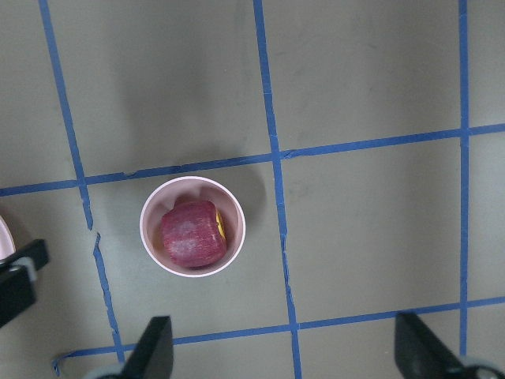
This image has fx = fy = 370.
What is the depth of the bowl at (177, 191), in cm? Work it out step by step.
True span ~ 11.9 cm
Opposite edges: (140, 226), (245, 226)
Span in pixels = 245 - 140 = 105 px
Distance = focal length * true span / span in pixels = 370 * 11.9 / 105 = 41.9 cm
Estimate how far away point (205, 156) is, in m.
0.450
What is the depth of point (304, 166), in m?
0.454
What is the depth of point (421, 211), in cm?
46.9
